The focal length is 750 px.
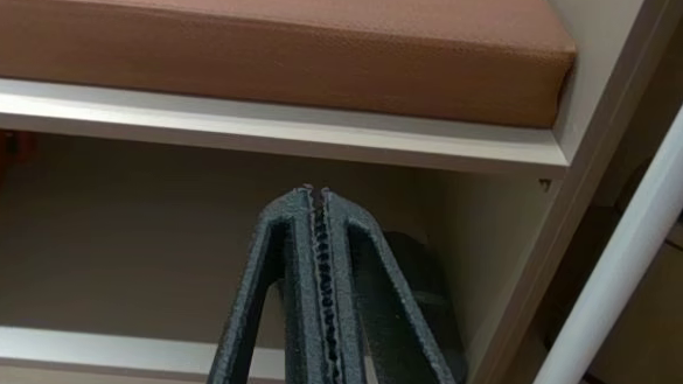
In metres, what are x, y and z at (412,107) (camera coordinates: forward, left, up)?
(0.738, -0.064, 0.078)

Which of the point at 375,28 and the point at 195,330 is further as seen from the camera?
the point at 195,330

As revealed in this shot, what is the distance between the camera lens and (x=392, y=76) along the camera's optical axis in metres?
0.72

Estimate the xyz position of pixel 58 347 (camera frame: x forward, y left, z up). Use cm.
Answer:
(89.5, 35.5, -19.5)

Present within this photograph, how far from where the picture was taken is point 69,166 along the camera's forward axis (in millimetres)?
1145

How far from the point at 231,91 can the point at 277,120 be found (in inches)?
2.10

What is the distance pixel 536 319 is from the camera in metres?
1.09

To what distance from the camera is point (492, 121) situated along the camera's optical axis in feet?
2.47

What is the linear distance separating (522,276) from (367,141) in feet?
0.76

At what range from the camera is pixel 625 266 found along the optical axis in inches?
26.77

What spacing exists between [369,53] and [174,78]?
181 mm

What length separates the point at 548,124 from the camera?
0.76 metres

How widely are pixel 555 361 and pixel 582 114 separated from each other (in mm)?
243

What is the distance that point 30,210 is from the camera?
3.475ft

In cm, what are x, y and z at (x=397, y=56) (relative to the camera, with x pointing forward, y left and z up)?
(70.6, -4.7, 12.1)

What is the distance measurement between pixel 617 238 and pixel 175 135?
39.7 cm

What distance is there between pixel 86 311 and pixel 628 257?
2.112 feet

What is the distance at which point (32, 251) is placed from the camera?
1003 millimetres

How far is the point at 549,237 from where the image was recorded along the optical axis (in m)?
0.77
